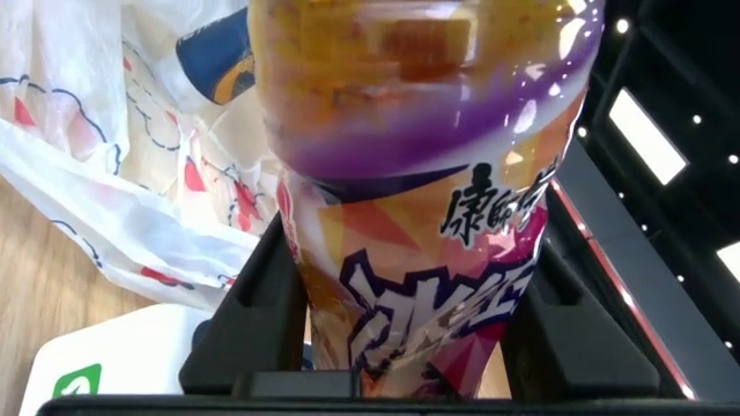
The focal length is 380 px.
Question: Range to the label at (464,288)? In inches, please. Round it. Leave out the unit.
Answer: 3

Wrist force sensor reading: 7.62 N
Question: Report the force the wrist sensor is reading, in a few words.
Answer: 7.62 N

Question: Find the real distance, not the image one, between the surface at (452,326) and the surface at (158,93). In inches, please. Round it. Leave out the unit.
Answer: 12

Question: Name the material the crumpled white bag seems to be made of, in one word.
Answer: Plastic

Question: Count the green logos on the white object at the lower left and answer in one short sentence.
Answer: There is one green logo.

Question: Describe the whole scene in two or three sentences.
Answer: A colourful bottle with an orange, purple and red wrapper fills the middle of the view, between black gripper fingers. To the left is a crumpled white bag with red and blue printing, near a dark blue cylindrical object, with a white object bearing a green logo below on a wooden-looking surface. On the right, bright lights show against a dark ceiling.

